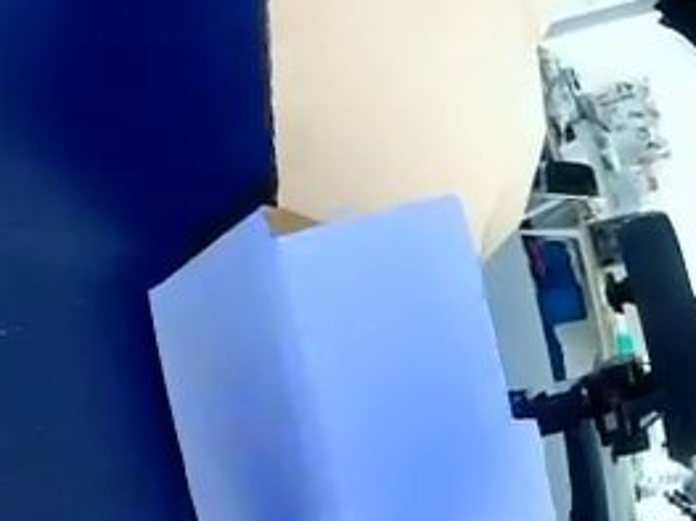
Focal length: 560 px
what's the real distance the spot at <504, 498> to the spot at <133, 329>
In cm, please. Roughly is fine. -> roughly 10 cm
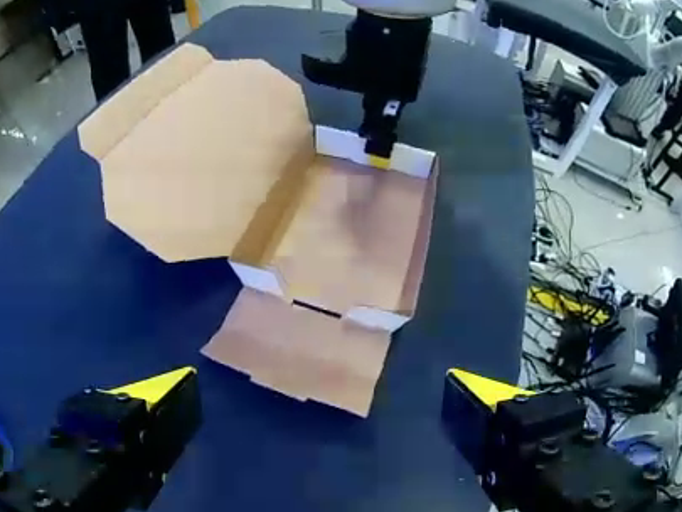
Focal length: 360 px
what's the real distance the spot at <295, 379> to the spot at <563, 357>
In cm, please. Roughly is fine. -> roughly 103 cm
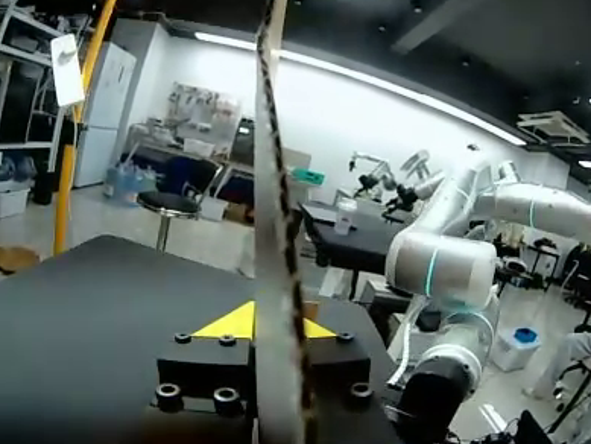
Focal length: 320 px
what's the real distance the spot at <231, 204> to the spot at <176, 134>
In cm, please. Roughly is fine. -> roughly 147 cm
